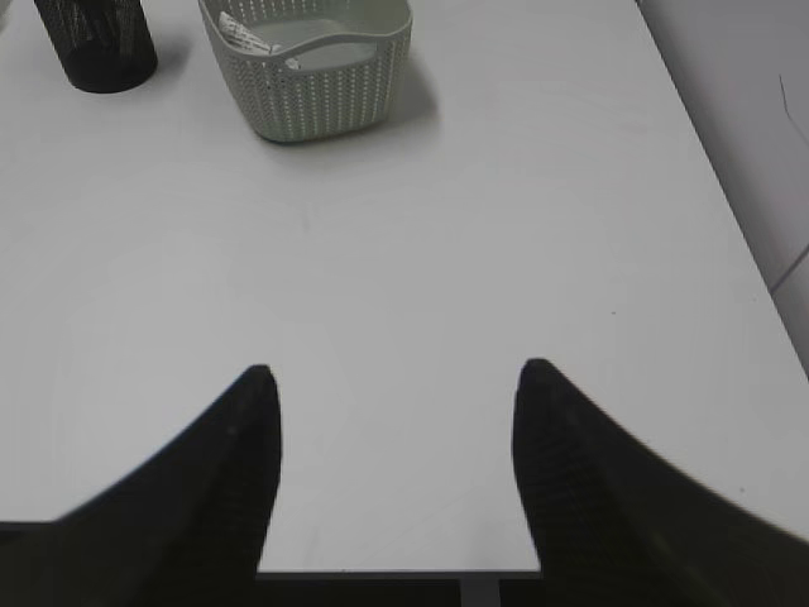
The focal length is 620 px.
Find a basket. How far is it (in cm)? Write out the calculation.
Pixel: (338, 68)
Edges: (221, 70), (401, 70)
Apparent size = 401 - 221 = 180 px
Actual size ≈ 13.3 cm
Depth = focal length × actual size / apparent size = 620 × 13.3 / 180 = 45.8 cm
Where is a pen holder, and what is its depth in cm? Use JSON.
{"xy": [99, 37], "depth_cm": 50.2}
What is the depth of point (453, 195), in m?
0.470
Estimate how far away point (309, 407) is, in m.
0.361
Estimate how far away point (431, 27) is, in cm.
60.4
